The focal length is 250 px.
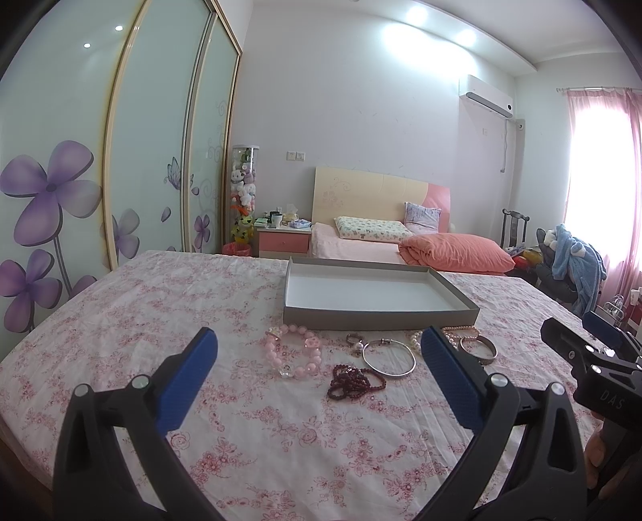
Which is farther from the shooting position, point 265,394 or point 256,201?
point 256,201

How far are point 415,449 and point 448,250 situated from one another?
1.324 meters

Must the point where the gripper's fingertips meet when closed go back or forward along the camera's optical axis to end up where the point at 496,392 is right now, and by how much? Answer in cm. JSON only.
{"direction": "back", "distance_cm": 7.5}

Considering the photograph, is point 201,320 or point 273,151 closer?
point 201,320

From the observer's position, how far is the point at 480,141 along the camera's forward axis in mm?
2233

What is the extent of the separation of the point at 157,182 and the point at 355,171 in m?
1.741

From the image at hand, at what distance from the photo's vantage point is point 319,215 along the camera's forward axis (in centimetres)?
232.2

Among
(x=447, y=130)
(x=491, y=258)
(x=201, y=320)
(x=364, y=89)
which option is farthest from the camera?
(x=447, y=130)

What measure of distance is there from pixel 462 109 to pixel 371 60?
1188mm

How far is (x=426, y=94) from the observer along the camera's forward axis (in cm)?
203.7

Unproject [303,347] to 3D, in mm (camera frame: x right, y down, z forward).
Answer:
(-20, 108, 296)

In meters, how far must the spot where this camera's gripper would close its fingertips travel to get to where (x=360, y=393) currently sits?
0.146

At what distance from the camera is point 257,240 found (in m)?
2.159

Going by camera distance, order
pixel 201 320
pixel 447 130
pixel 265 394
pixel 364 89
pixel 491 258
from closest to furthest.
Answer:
pixel 265 394
pixel 201 320
pixel 491 258
pixel 364 89
pixel 447 130

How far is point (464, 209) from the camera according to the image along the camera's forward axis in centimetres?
249.4

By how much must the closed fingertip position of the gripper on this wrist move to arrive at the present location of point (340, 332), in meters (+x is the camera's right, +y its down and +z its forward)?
(0.029, 0.064, 0.205)

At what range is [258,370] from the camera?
247 mm

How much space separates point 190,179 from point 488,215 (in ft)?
10.509

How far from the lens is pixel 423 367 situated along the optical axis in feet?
0.883

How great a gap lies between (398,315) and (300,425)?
0.681 ft

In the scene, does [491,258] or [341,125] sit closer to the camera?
[491,258]

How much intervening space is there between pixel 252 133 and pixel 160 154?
1.248 metres

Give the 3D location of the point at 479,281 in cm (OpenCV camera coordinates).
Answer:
(44.1, 5.5, 57.8)

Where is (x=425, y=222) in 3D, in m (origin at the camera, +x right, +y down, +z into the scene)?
(1.055, -0.391, 2.280)

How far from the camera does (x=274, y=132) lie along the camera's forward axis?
6.914 ft

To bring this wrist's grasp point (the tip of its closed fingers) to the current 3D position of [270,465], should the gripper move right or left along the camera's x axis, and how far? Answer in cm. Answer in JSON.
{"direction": "left", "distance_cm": 3.9}

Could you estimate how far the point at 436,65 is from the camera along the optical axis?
6.243 feet
